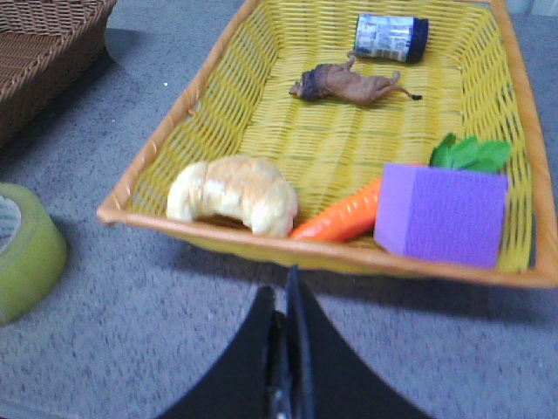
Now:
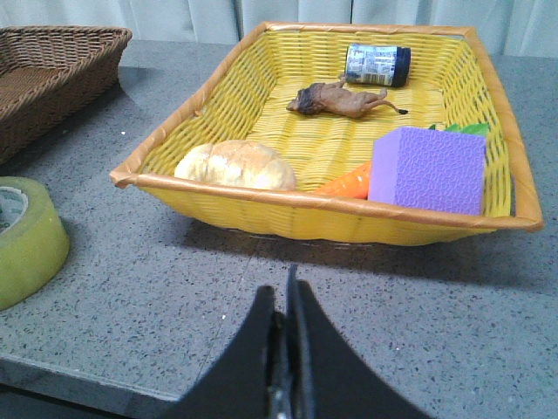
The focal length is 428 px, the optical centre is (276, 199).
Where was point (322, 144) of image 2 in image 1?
[327, 139]
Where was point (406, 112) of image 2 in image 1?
[420, 97]
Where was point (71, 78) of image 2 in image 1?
[51, 63]
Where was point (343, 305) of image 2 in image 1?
hidden
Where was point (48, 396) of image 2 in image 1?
out of view
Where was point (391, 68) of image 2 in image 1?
[405, 44]
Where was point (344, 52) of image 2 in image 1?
[354, 21]
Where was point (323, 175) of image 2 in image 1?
[327, 183]
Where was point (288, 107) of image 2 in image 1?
[290, 91]
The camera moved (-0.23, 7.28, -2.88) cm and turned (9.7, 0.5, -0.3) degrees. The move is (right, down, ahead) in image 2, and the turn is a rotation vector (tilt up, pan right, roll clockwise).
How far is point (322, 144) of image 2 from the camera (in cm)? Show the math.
In image 1: (327, 139)
Lens distortion: small
Without the rotation = (327, 139) rotated by (-9.7, -0.5, 0.3) degrees = (323, 212)
Shift in y = 212 − 144 = 68 px
Pixels from centre = 212 − 199 = 13 px
Depth = (focal length × move down − pixels from centre × move ahead) / shift = (428 × 7.28 − 13 × (-2.88)) / 68 = (3115.84 − (-37.44)) / 68 = 3153.28 / 68 = 46.4 cm
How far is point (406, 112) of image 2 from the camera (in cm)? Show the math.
In image 1: (420, 97)
Lens distortion: small
Without the rotation = (420, 97) rotated by (-9.7, -0.5, 0.3) degrees = (413, 172)
Shift in y = 172 − 112 = 60 px
Pixels from centre = 172 − 199 = -27 px
Depth = (focal length × move down − pixels from centre × move ahead) / shift = (428 × 7.28 − (-27) × (-2.88)) / 60 = (3115.84 − 77.76) / 60 = 3038.08 / 60 = 50.6 cm
